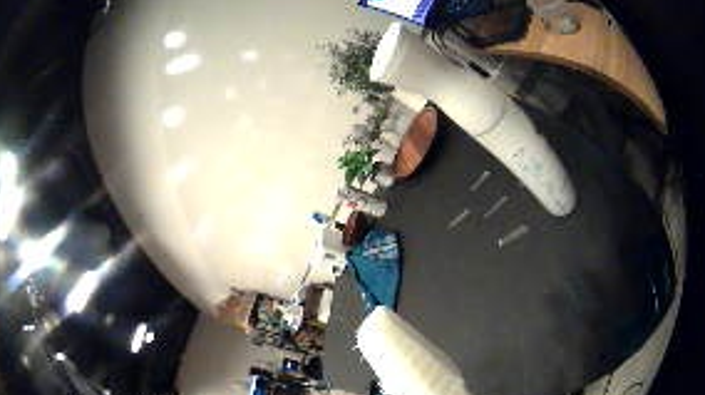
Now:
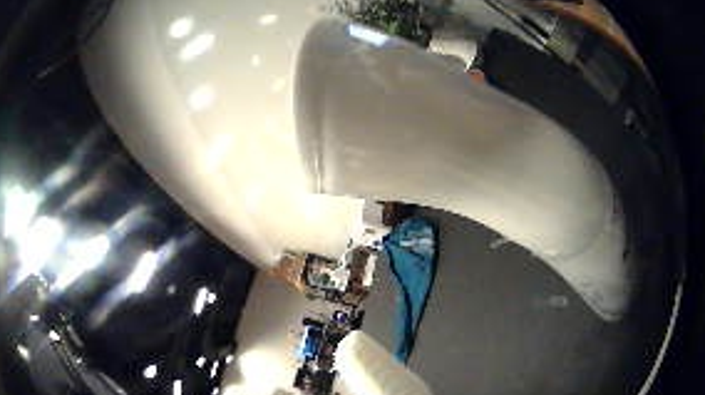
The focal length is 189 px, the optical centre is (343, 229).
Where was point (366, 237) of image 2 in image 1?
[325, 262]
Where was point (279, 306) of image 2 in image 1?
[222, 354]
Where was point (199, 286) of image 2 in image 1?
[138, 322]
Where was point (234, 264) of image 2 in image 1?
[176, 302]
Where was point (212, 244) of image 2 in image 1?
[155, 278]
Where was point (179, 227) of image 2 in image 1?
[122, 250]
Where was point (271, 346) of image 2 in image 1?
out of view
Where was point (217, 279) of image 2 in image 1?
[156, 317]
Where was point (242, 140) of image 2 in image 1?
[207, 161]
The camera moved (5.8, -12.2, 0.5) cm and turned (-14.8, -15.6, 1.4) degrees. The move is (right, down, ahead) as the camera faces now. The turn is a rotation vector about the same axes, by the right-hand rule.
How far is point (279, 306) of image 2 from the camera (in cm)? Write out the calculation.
Match in image 1: (222, 354)
Lens distortion: too large to triangulate
Depth by eye: about 511.1 cm
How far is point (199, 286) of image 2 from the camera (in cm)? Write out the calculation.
Match in image 1: (138, 322)
Lens distortion: too large to triangulate
Depth by eye: about 337.7 cm
